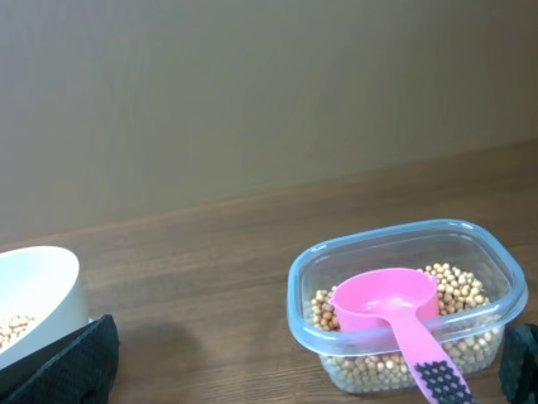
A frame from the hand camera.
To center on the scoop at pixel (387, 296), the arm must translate right.
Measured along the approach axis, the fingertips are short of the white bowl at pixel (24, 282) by 23 centimeters.
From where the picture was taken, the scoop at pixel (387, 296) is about 32 centimeters away.
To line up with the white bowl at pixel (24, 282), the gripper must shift left.
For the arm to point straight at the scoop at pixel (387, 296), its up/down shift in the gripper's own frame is 14 centimeters down.
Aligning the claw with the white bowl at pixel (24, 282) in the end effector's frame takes 27 centimeters left and 16 centimeters down.
